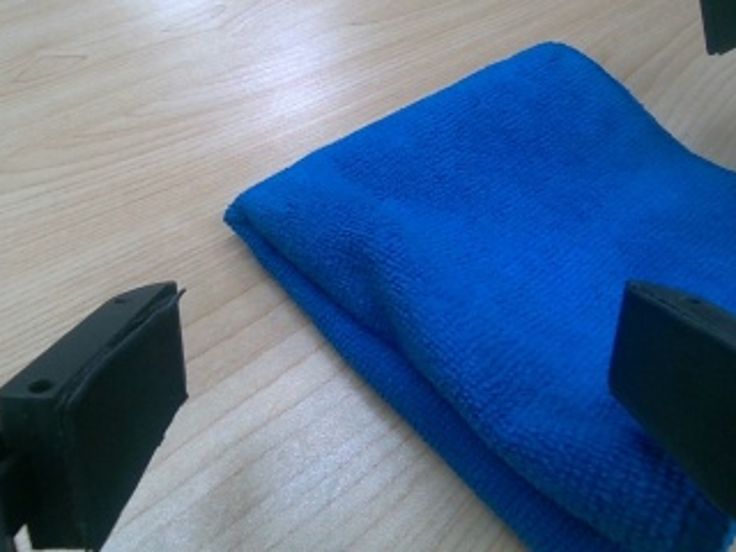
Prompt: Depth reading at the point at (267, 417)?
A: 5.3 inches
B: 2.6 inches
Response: A

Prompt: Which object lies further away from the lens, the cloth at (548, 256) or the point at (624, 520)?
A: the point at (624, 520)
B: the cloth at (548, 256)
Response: B

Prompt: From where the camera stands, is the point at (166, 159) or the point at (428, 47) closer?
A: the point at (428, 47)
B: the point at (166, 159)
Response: B

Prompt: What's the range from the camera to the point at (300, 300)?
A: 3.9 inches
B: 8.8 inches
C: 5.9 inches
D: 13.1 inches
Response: C

